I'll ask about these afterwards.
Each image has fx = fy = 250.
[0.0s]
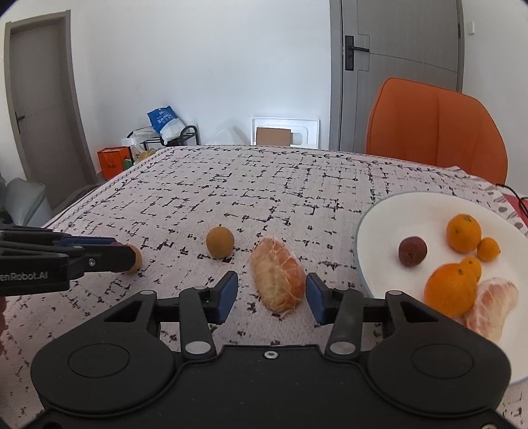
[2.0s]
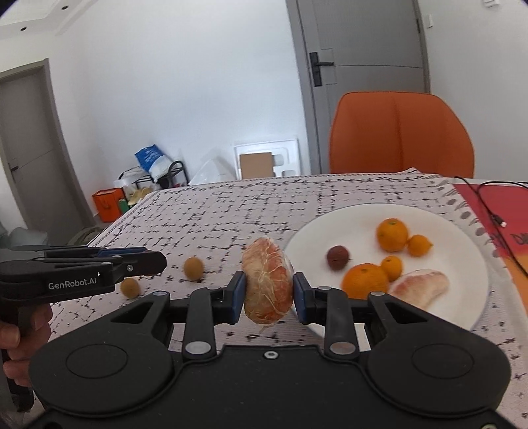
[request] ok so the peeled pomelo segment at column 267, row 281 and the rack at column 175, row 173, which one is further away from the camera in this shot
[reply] the rack
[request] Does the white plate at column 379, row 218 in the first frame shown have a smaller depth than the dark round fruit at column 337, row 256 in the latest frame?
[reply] yes
